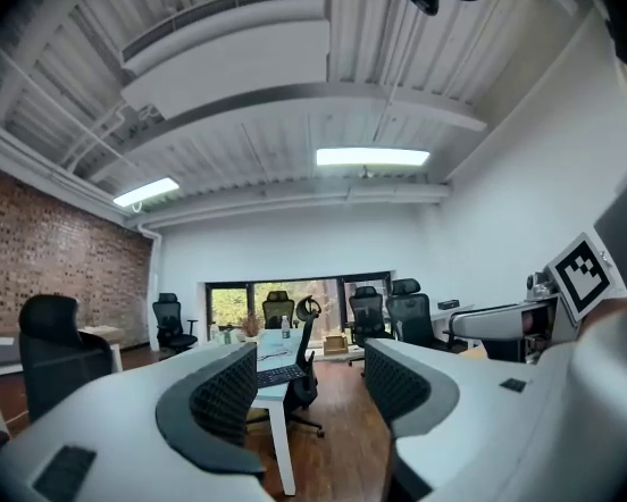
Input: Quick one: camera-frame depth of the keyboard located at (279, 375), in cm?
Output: 72.7 centimeters
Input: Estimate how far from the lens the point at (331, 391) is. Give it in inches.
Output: 65.5 inches
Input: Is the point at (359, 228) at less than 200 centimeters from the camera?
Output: No
